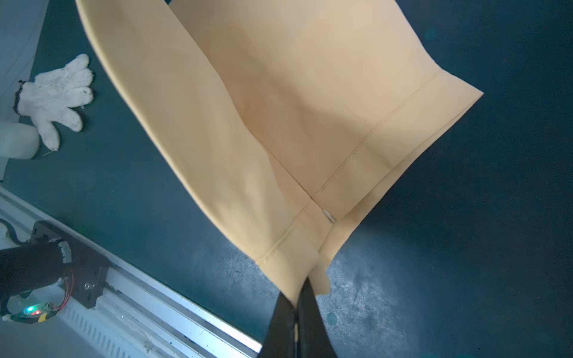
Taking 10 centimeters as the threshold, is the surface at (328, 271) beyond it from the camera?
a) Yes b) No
a)
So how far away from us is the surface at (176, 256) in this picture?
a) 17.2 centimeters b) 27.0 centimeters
b)
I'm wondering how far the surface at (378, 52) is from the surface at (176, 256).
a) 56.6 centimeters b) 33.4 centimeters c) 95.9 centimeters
b)
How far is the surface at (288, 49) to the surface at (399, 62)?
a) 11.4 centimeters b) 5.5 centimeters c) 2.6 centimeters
a)
